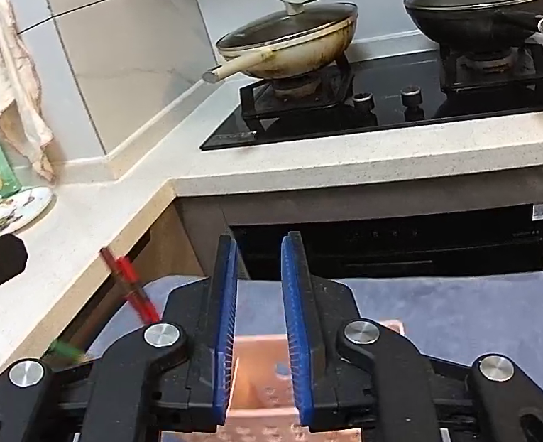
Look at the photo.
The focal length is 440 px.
camera depth of the caddy at <276, 438>: 28.9cm.
depth at the surface at <124, 143>: 88.9cm.
depth separation the surface at <17, 211> to the surface at <221, 84>: 44.1cm.
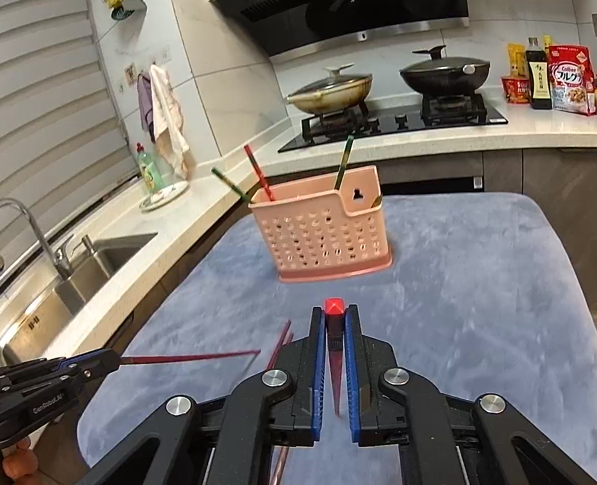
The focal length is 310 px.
camera depth of the cloth at <468, 288>: 36.8cm.
depth at the surface at <565, 382>: 20.4cm.
depth separation the bright red chopstick at <335, 308> to the surface at <235, 38>: 93.5cm.
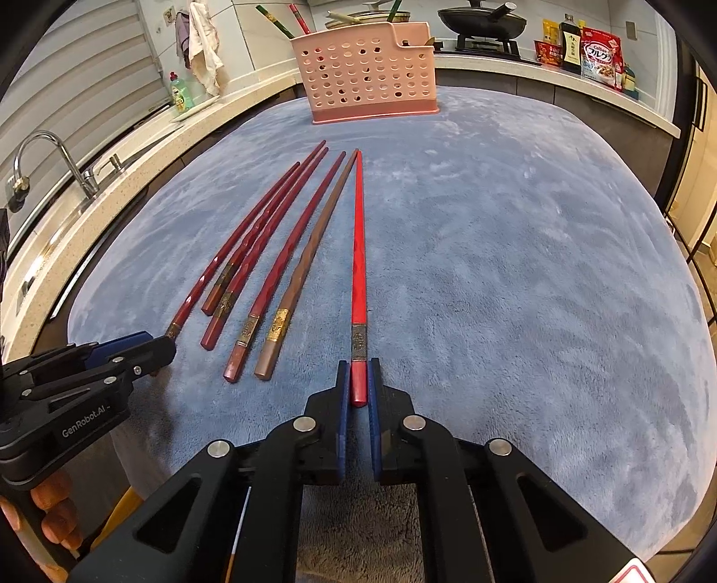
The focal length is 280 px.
camera depth of the surface at <354, 355>: 12.9cm.
depth at the surface at <435, 119>: 29.5cm.
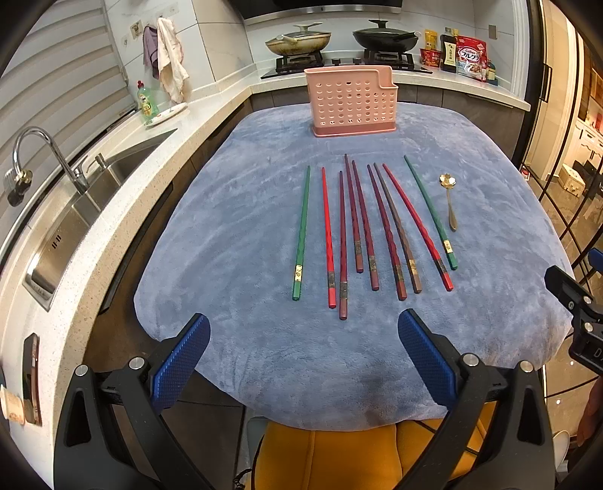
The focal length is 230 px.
camera depth of the surface at <392, 367>: 17.7cm.
depth at the speckled stone counter at <135, 186>: 35.1cm.
